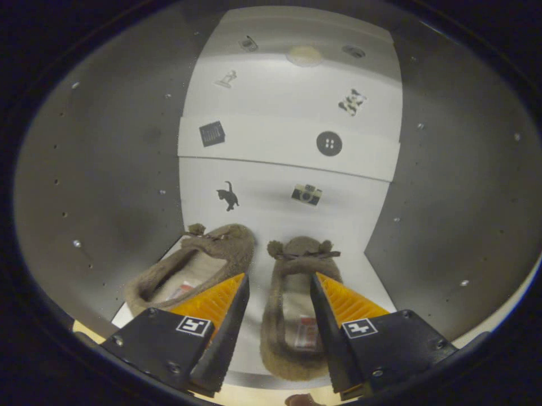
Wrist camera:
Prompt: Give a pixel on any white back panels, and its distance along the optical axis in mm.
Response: (280, 169), 264 millimetres

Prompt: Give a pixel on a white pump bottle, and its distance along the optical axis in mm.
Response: Not in the image.

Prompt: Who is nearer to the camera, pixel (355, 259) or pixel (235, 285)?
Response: Pixel (235, 285).

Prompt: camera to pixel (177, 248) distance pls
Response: Approx. 276 millimetres.

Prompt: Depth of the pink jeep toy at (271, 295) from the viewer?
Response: Not visible.

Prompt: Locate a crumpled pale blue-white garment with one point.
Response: Not in frame.

